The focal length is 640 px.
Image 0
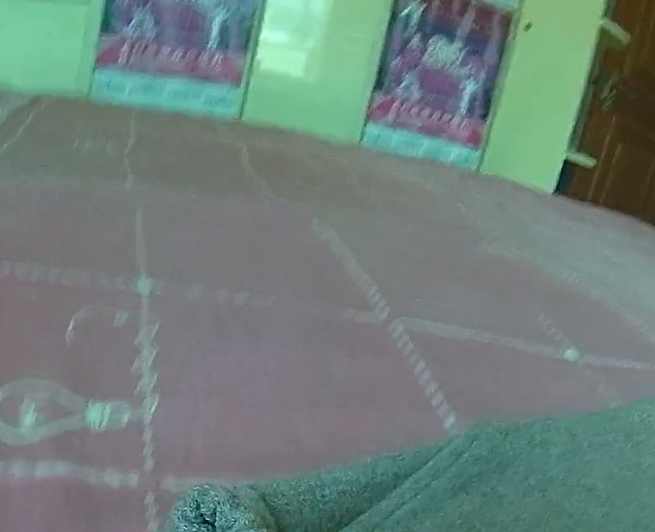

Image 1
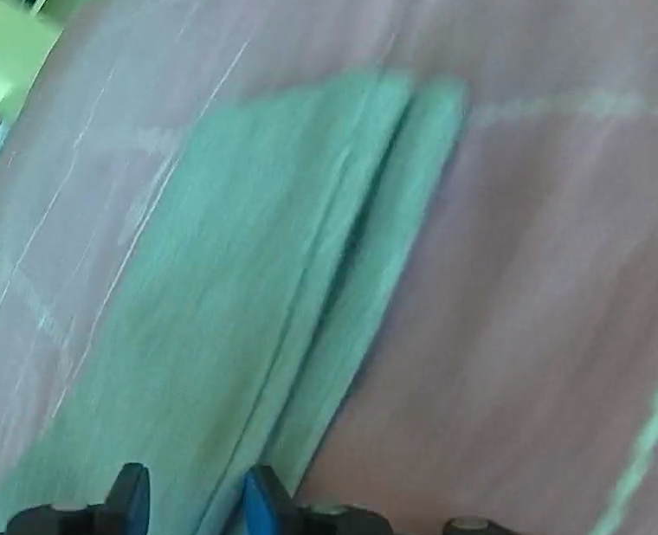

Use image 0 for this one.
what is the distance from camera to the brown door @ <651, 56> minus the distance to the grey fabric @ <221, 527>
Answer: 2.408 meters.
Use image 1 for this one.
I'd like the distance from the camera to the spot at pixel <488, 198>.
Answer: 0.169 meters.
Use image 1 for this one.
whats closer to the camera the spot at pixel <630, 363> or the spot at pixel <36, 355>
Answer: The spot at pixel <630, 363>.
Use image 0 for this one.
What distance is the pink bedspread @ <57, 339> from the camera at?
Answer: 0.299 meters.
